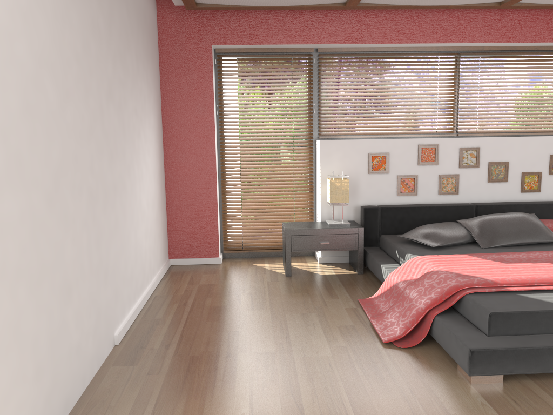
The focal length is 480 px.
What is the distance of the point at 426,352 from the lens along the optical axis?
8.88 feet

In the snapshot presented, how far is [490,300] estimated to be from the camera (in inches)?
103

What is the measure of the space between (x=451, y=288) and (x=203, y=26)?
3216mm

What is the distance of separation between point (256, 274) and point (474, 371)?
7.68 feet

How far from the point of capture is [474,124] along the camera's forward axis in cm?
490

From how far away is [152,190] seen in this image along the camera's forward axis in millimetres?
4032

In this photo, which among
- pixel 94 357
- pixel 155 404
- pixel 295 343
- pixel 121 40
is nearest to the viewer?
pixel 155 404

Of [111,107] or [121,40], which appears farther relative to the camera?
[121,40]

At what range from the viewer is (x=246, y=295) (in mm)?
3768

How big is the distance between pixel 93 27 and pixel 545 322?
2857mm

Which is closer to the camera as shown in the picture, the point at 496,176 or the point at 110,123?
the point at 110,123

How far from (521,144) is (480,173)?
1.60 feet

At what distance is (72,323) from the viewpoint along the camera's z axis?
7.25 feet

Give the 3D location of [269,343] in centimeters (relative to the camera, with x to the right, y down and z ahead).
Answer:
(-4, 81, 286)

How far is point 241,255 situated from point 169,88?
1.81 metres

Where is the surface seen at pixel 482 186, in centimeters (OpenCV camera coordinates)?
(203, -21, 471)

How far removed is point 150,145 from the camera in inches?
158

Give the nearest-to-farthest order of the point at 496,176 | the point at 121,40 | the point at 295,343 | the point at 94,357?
1. the point at 94,357
2. the point at 295,343
3. the point at 121,40
4. the point at 496,176

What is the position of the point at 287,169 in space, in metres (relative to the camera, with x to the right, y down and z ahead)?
(0.11, -0.38, 4.86)

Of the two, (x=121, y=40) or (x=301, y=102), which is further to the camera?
(x=301, y=102)

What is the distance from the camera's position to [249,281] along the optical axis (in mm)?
4148

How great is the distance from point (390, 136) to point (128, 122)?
8.77 feet

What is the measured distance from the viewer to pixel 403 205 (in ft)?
15.0
